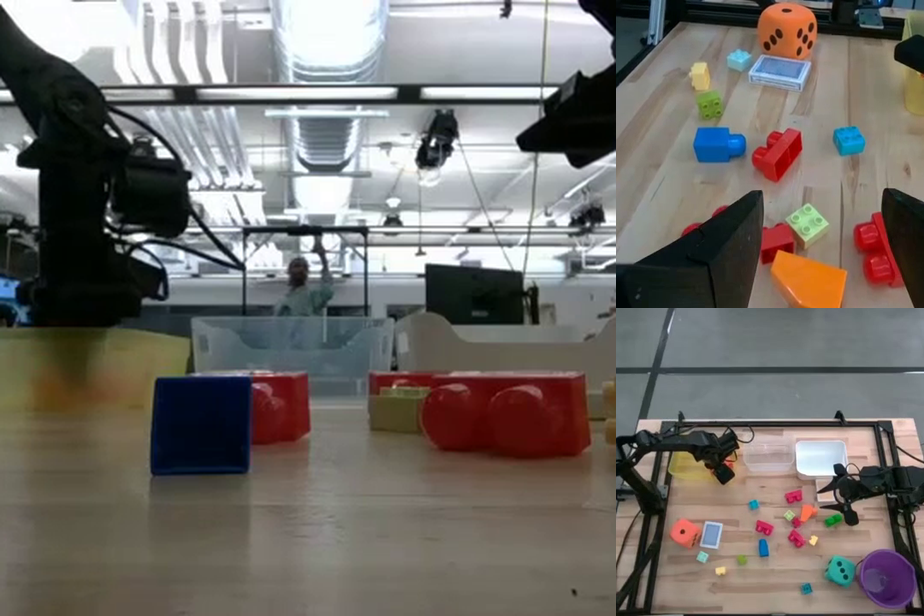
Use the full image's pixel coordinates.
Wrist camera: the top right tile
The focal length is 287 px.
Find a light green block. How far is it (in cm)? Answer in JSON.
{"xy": [808, 224], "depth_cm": 28.2}
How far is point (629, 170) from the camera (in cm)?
34.3
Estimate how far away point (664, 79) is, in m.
0.48
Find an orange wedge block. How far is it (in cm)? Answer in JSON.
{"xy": [808, 282], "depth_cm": 23.3}
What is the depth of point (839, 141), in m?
0.37
